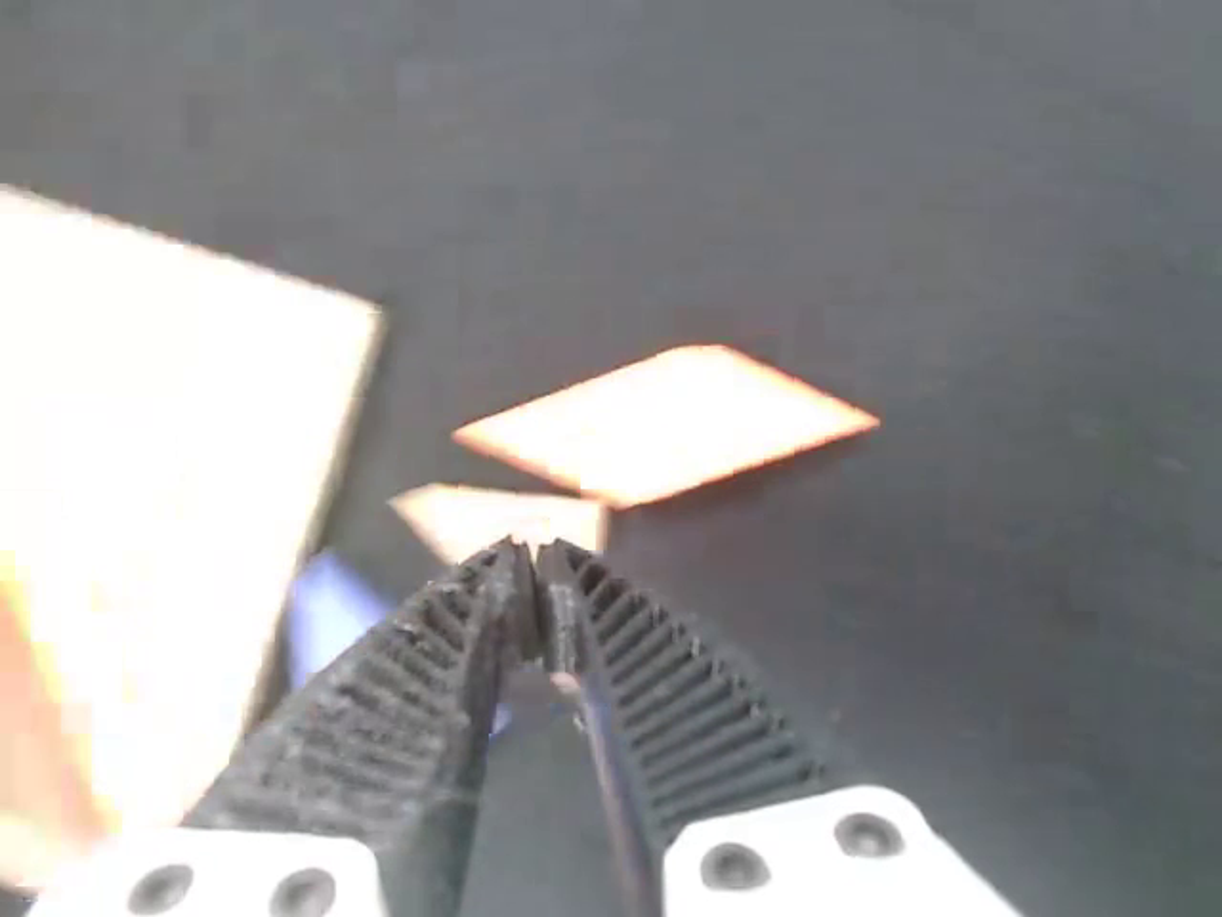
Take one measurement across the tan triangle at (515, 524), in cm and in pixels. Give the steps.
Real size ≈ 4.0 cm
Edge pixels: (407, 524), (608, 524)
Size in pixels = 608 − 407 = 201 px
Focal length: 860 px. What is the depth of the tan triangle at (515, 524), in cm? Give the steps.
Distance = focal length × real size / size in pixels = 860 × 4.0 / 201 = 17.1 cm
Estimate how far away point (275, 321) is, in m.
0.177
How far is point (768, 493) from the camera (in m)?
0.175
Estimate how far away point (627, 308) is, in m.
0.179
